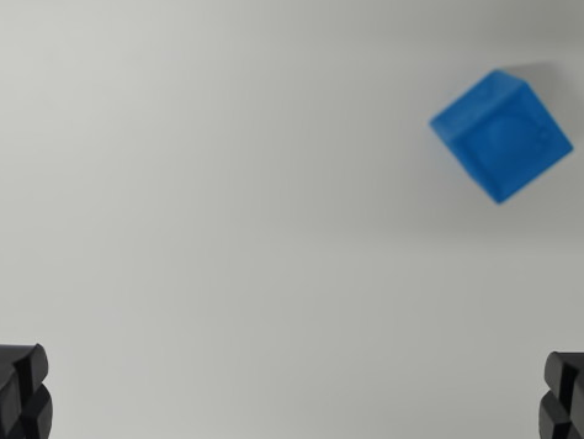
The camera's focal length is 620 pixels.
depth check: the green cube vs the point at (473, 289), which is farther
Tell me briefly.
No green cube in view, so I can't say.
